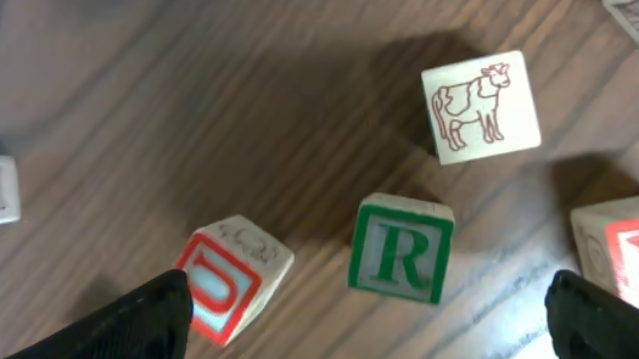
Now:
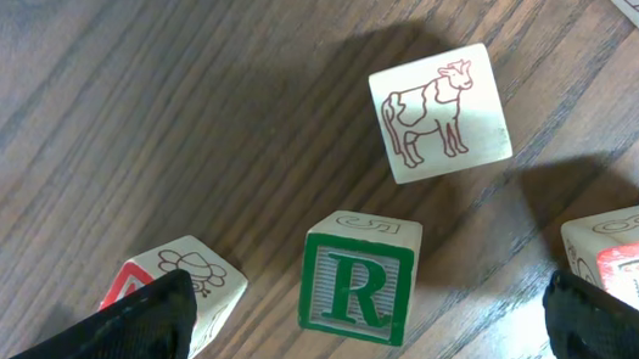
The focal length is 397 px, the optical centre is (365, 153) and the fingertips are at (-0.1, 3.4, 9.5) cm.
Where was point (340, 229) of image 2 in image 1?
[388, 202]
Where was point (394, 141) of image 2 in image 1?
[441, 128]
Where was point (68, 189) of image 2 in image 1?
[118, 168]
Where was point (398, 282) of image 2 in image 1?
[438, 250]
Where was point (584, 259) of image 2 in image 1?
[594, 235]
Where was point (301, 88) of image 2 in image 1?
[348, 82]
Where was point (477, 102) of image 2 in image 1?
[513, 99]
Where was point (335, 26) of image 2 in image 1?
[381, 30]
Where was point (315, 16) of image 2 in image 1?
[364, 21]
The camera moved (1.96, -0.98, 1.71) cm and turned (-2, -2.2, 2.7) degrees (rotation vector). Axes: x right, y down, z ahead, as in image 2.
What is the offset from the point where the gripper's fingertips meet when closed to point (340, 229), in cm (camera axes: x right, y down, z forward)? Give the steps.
Match in image 1: (388, 202)
Lens distortion: small
With the camera's turn undone = (388, 202) rotated by (2, 2.2, -2.7) degrees = (405, 187)
Disparity in x = 405 - 340 = 65 px
Pixels from centre = 405 - 365 = 40 px
Depth = (focal length * move right - pixels from centre * move ahead) / disparity = (397 * 1.96 - 40 * 1.71) / 65 = (778.12 - 68.4) / 65 = 709.72 / 65 = 10.9 cm
Right of the camera = (x - centre x) * depth / focal length = (340 - 365) * 10.9 / 397 = -0.7 cm
Down from the camera = (y - centre y) * depth / focal length = (229 - 153) * 10.9 / 397 = 2.1 cm
Offset = (right, down, depth) - fingertips = (-0.7, 2.1, 10.9) - (-0.1, 3.4, 9.5) = (-0.6, -1.3, 1.4) cm
Is that point where the fingertips would close? no
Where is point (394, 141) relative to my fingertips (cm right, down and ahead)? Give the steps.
Match in image 1: (441, 128)
Lens distortion: small
With the camera's turn undone = (441, 128) rotated by (2, 2.2, -2.7) degrees = (456, 110)
Disparity in x = 456 - 394 = 62 px
Pixels from centre = 456 - 365 = 91 px
Depth = (focal length * move right - pixels from centre * move ahead) / disparity = (397 * 1.96 - 91 * 1.71) / 62 = (778.12 - 155.61) / 62 = 622.51 / 62 = 10.0 cm
Right of the camera = (x - centre x) * depth / focal length = (394 - 365) * 10.0 / 397 = 0.7 cm
Down from the camera = (y - centre y) * depth / focal length = (141 - 153) * 10.0 / 397 = -0.3 cm
Offset = (right, down, depth) - fingertips = (0.7, -0.3, 10.0) - (-0.1, 3.4, 9.5) = (0.8, -3.7, 0.5) cm
Is that point where the fingertips would close? no
